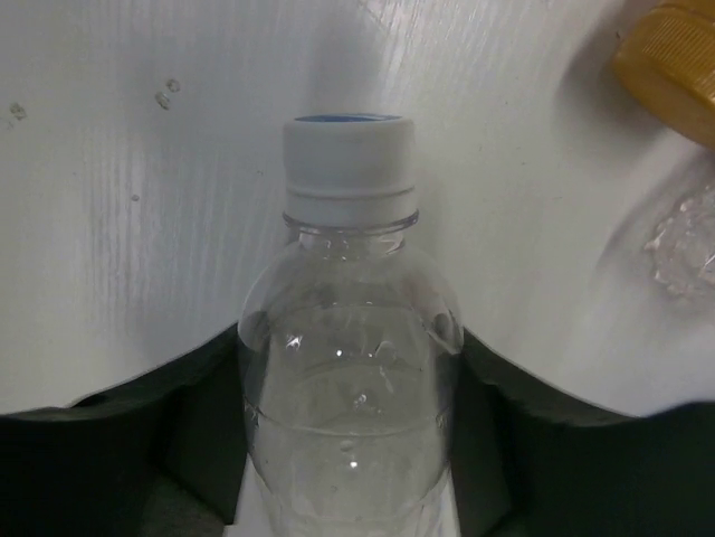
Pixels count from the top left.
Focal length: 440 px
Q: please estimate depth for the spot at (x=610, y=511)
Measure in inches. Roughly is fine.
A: ~2 in.
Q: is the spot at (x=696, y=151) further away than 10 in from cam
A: No.
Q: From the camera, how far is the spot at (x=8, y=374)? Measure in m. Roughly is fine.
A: ~0.15 m.
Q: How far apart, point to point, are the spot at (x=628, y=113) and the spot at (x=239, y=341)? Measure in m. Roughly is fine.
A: ~0.13 m.
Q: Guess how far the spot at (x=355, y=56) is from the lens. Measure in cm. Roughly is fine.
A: ~12 cm.
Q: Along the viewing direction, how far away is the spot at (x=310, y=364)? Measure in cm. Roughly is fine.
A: ~11 cm.
